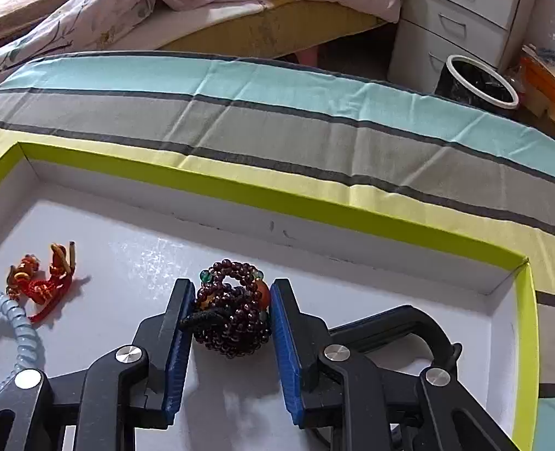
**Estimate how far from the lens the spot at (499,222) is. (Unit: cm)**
It's about 17.2 cm away.

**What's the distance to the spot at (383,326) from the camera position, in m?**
I'd say 0.119 m.

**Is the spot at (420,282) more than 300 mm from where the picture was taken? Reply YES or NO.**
NO

